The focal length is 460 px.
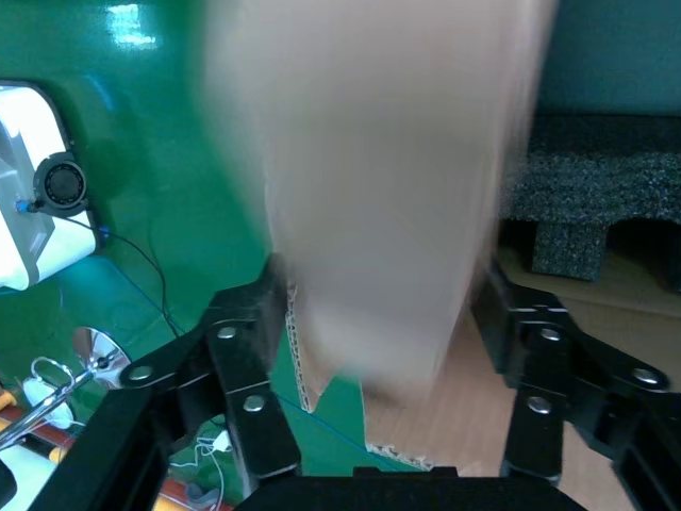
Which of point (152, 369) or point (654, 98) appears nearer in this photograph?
point (152, 369)

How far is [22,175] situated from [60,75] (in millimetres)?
316

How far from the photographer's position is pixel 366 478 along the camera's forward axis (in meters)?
0.07

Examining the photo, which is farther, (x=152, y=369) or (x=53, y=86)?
(x=53, y=86)

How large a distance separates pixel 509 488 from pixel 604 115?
329mm

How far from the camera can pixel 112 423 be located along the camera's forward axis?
0.303ft

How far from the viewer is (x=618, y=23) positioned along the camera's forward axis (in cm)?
29.8

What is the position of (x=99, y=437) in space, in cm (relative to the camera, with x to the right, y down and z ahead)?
(-4.6, 3.5, 8.9)

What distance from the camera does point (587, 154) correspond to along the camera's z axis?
26.1cm

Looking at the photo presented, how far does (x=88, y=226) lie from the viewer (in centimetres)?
160.7

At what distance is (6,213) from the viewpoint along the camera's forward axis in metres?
1.38

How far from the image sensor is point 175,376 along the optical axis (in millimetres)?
109

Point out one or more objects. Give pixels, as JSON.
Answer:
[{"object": "small box", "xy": [381, 192]}]

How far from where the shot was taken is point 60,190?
1479 millimetres

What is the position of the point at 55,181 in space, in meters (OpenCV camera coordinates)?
(-0.886, -0.230, 1.462)

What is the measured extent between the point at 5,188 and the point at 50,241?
0.20 meters

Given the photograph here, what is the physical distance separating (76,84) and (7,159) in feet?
0.96

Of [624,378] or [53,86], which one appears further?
[53,86]
